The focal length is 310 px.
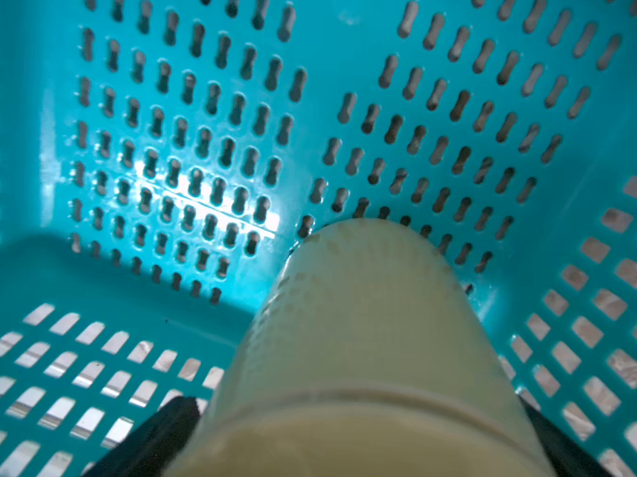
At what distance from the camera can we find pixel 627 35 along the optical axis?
8.8cm

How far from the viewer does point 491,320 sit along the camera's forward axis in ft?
0.423

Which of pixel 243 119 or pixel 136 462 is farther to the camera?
pixel 243 119

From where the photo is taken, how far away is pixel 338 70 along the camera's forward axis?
109 millimetres

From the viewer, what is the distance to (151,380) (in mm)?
136

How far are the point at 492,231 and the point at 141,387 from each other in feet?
0.500

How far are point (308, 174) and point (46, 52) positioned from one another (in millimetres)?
106

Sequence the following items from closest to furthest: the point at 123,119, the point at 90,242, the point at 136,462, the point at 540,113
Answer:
the point at 136,462
the point at 540,113
the point at 123,119
the point at 90,242

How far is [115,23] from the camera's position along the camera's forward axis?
118 millimetres

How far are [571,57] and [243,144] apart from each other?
0.381 ft

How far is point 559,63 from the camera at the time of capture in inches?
3.71

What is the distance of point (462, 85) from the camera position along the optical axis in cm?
10.2

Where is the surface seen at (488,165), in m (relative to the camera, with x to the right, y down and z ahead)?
(0.064, -0.026, 0.111)

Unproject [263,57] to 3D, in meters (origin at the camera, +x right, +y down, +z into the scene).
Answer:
(-0.019, -0.060, 0.112)

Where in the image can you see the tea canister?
(367,332)

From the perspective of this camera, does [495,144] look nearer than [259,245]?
Yes

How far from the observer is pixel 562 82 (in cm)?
9.7

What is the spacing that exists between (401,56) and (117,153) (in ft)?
0.386
